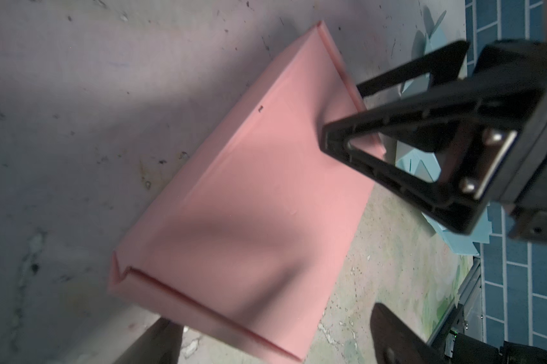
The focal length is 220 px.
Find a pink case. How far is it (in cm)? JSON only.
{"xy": [229, 257], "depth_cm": 9.0}
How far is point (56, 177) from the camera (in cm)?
8.9
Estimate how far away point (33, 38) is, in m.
0.086
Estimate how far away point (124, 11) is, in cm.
10.3
